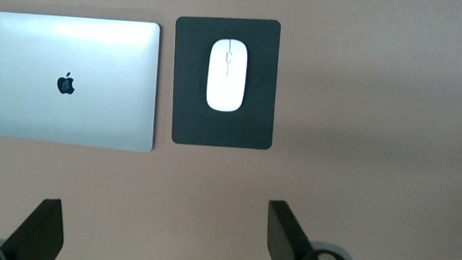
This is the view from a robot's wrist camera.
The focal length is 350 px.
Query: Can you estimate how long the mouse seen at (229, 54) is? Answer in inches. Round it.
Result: I'd put the mouse seen at (229, 54) at 5 in.
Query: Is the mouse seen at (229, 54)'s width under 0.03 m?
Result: no
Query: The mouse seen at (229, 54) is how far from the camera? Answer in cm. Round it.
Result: I'd estimate 54 cm.
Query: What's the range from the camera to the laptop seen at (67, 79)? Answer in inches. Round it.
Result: 23 in from the camera.
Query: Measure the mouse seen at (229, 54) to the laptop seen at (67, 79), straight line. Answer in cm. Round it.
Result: It comes to 27 cm.
